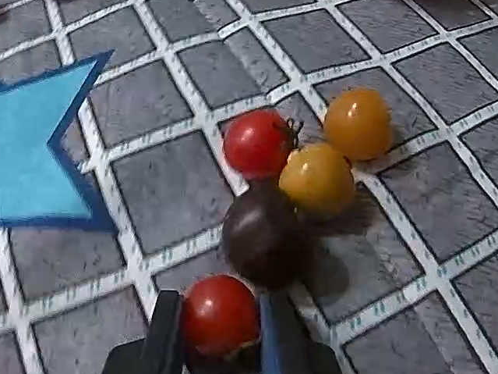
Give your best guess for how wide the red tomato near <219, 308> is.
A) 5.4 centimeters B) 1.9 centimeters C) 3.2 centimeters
B) 1.9 centimeters

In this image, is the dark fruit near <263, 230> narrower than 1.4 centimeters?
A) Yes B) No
B) No

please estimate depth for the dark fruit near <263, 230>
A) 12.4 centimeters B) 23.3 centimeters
A) 12.4 centimeters

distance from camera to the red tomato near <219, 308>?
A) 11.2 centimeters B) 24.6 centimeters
A) 11.2 centimeters

